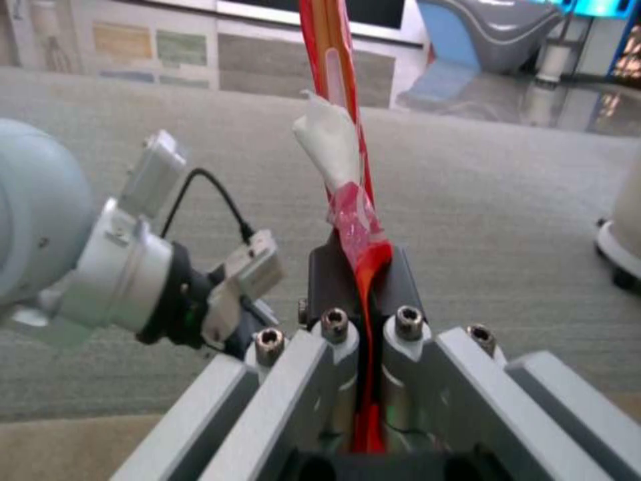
[INFO] range to the surface at (557,293) (cm): 109
[INFO] the surface at (481,291) depth estimate (cm): 103
[INFO] the surface at (284,305) vs the surface at (98,430) nearer: surface at (98,430)
[INFO] larger camera distance the surface at (591,277) or the surface at (63,370): surface at (591,277)
[INFO] distance from camera to the surface at (619,280) (cm): 120
